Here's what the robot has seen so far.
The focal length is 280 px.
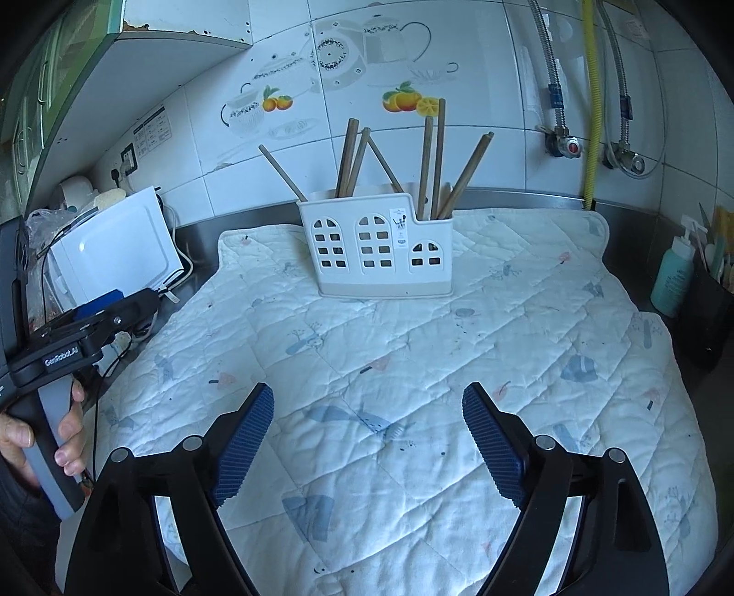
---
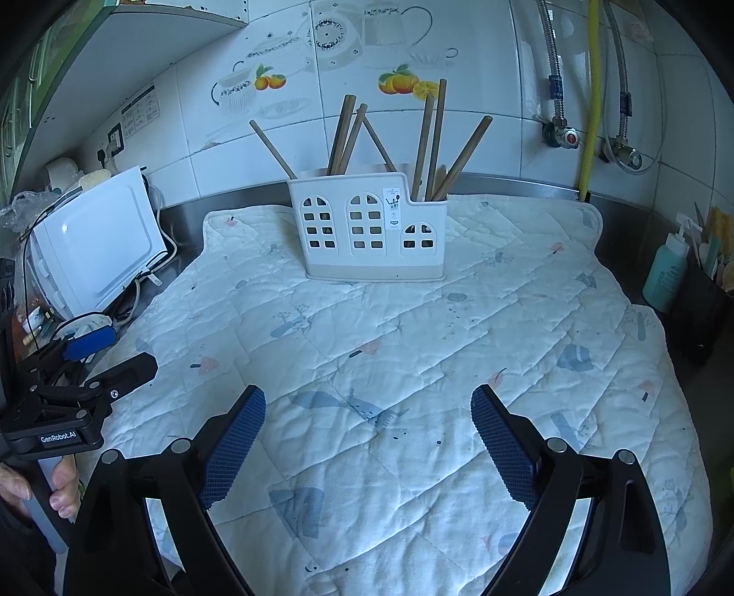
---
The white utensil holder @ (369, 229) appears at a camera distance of 328 mm.
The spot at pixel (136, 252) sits 462 mm from the camera.
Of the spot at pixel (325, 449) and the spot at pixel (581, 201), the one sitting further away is the spot at pixel (581, 201).
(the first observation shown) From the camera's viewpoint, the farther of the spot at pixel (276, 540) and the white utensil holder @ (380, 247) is the white utensil holder @ (380, 247).
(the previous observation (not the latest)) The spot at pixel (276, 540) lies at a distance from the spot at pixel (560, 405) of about 259 mm.
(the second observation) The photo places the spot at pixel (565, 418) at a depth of 179 mm.
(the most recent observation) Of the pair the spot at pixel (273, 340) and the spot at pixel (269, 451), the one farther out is the spot at pixel (273, 340).
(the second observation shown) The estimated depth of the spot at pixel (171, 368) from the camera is 268 mm.
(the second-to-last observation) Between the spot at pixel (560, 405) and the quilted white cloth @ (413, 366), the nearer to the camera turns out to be the spot at pixel (560, 405).
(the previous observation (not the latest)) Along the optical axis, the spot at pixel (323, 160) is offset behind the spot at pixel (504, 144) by 95 mm.
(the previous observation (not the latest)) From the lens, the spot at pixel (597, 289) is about 320 mm away.
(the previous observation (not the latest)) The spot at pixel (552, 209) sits 368 mm from the camera.
